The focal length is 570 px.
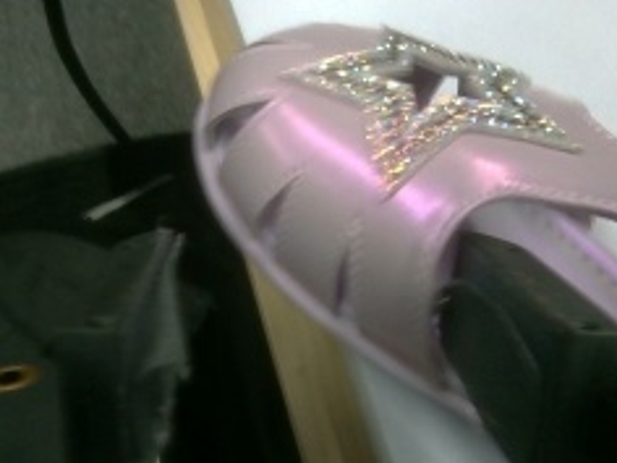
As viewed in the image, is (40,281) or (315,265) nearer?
(315,265)

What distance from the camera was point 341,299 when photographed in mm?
110

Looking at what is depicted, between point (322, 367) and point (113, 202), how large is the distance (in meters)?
0.233

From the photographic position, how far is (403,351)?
0.342 ft

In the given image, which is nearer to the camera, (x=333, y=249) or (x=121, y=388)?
(x=121, y=388)

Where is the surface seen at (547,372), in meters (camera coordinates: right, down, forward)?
(0.030, 0.018, 0.074)

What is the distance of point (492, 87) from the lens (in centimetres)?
12.2

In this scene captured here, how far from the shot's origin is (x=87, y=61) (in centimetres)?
100.4

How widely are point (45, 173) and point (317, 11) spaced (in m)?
0.266

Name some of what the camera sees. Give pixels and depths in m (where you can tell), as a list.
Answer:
- glittering star (424, 95)
- sandal (440, 181): 0.098 m

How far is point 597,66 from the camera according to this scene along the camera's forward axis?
17.9cm

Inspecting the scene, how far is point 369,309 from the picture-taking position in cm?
10.3

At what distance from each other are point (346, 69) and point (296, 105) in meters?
0.017

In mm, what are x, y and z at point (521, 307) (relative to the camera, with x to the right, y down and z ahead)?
(29, 10, 81)

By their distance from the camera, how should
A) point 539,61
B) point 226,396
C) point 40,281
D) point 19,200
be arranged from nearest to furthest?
1. point 539,61
2. point 226,396
3. point 40,281
4. point 19,200

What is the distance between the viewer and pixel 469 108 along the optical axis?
113 millimetres

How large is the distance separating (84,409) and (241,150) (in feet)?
0.209

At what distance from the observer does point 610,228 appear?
6.07 inches
